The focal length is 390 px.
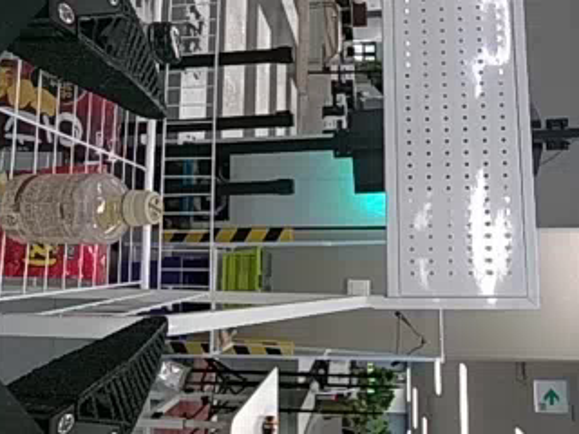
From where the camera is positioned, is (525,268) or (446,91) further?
(446,91)

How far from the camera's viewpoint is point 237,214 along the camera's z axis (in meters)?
2.351

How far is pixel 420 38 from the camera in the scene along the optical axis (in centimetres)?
53.1

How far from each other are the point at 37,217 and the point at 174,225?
82.52 inches

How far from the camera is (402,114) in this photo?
52.4 centimetres

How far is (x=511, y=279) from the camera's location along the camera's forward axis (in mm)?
471

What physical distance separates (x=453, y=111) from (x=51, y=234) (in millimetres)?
477

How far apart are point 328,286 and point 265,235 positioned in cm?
45.8

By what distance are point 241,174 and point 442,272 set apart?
6.547ft

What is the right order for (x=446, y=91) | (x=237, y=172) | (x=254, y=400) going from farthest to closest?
(x=237, y=172)
(x=254, y=400)
(x=446, y=91)

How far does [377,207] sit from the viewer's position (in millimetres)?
2197

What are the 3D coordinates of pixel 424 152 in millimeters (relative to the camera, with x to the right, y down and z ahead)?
(181, -86, 512)

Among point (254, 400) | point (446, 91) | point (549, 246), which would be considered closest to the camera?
point (446, 91)

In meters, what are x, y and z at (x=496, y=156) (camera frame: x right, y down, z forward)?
(0.273, -0.080, 0.494)

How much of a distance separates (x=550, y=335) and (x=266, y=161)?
181.7 cm

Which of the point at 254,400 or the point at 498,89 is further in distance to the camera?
the point at 254,400

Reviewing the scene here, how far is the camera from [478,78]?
1.674 feet

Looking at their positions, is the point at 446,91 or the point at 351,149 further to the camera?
the point at 351,149

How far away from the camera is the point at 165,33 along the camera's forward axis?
14.79 inches

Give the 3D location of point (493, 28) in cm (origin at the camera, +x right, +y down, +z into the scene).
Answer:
(28.0, -26.0, 51.3)

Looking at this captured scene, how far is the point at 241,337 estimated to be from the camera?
87.22 inches

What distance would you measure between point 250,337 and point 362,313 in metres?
0.638

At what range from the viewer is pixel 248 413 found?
4.430ft
